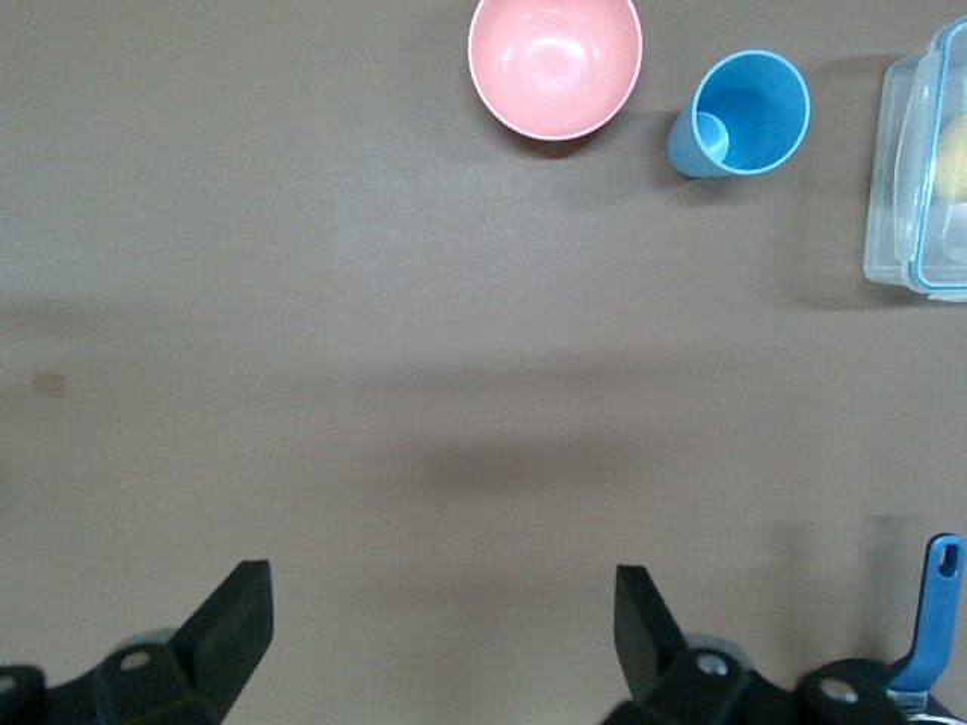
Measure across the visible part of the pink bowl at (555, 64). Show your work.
True span ≈ 13.2 cm
Edges: (470, 70), (638, 70)
Apparent span = 638 - 470 = 168 px
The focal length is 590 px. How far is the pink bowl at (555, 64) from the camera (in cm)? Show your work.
Distance from the camera = focal length · true span / apparent span = 590 · 13.2 / 168 = 46.4 cm
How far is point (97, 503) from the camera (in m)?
0.56
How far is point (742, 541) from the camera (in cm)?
57.3
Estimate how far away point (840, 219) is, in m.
0.52
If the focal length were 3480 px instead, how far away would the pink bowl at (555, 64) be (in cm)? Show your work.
Distance from the camera = focal length · true span / apparent span = 3480 · 13.2 / 168 = 273.4 cm
